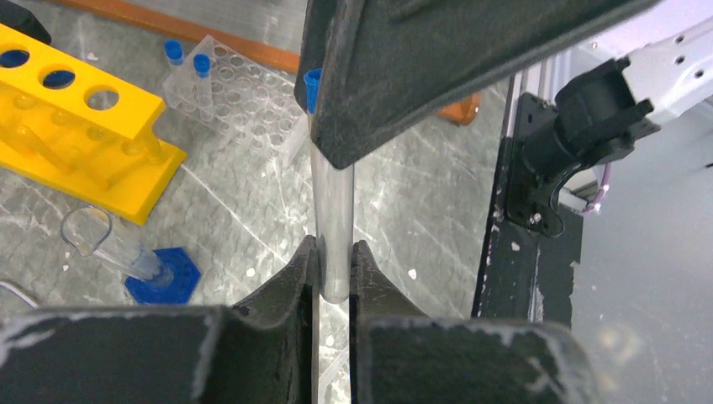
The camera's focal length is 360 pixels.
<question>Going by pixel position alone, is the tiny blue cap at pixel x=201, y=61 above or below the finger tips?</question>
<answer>above</answer>
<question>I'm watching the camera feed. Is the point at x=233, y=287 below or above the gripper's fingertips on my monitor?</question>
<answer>below</answer>
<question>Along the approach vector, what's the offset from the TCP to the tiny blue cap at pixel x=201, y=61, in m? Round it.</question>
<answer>0.19</answer>
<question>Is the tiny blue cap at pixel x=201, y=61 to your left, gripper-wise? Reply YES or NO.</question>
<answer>YES</answer>
